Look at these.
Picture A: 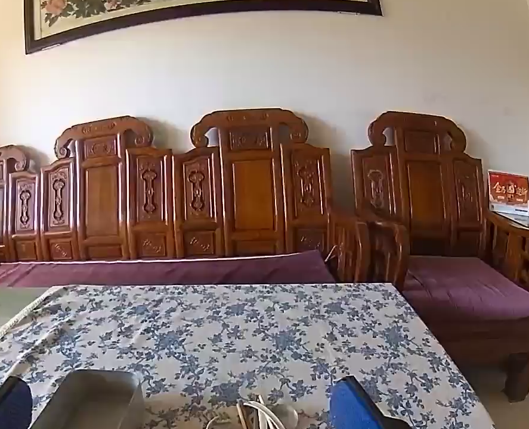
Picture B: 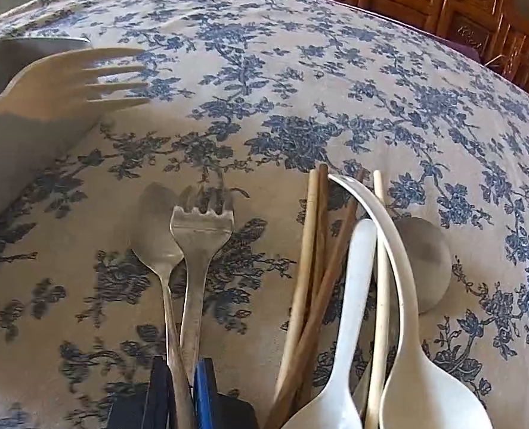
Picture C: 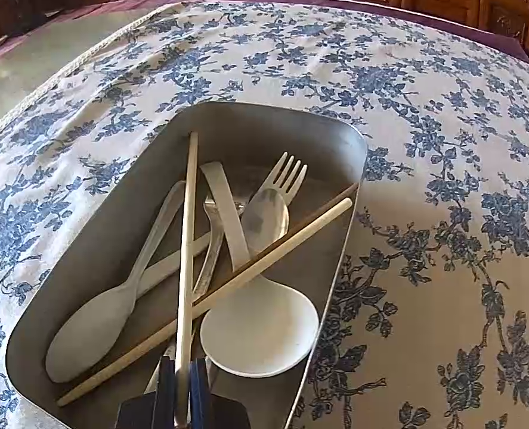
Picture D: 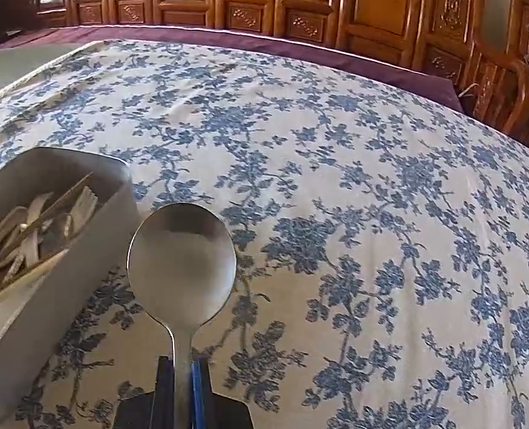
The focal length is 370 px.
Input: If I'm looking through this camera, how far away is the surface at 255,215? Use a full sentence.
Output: The estimated depth of the surface at 255,215 from the camera is 0.3 metres.
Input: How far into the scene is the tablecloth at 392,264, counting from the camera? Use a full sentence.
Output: The distance from the camera to the tablecloth at 392,264 is 0.3 metres.
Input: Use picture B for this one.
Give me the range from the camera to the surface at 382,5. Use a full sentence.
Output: The camera is separated from the surface at 382,5 by 1.0 metres.
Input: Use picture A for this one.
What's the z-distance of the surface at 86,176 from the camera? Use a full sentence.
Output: The surface at 86,176 is at a depth of 1.6 metres.
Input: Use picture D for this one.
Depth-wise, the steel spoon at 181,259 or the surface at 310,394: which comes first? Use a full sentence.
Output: Out of the steel spoon at 181,259 and the surface at 310,394, closest to the camera is the steel spoon at 181,259.
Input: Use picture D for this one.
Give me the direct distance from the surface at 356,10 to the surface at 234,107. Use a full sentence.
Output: The distance separating the surface at 356,10 and the surface at 234,107 is roughly 0.9 metres.
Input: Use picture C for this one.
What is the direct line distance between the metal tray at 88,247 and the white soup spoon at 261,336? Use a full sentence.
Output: The distance from the metal tray at 88,247 to the white soup spoon at 261,336 is 0.1 metres.
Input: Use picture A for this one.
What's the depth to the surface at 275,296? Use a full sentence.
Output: From the lens, the surface at 275,296 is about 0.9 metres away.
